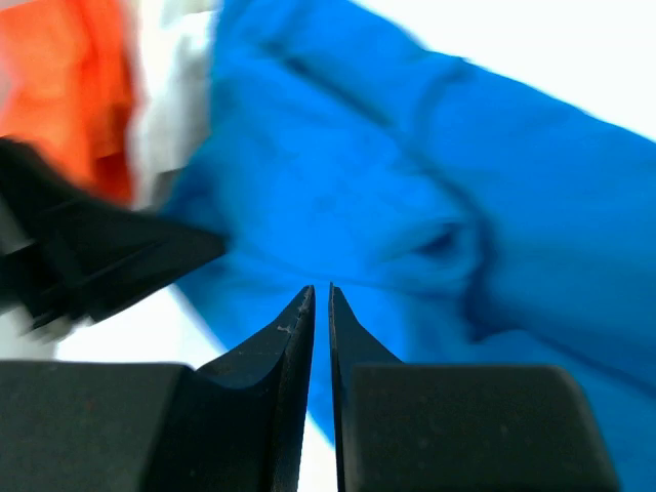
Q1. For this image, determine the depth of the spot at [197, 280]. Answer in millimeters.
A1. 274

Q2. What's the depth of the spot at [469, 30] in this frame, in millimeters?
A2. 170

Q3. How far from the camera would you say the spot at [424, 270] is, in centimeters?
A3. 16.8

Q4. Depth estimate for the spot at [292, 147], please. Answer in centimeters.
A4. 21.1

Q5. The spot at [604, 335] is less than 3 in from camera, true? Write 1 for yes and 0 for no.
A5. 0

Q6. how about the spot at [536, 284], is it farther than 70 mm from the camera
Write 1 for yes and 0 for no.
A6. 1

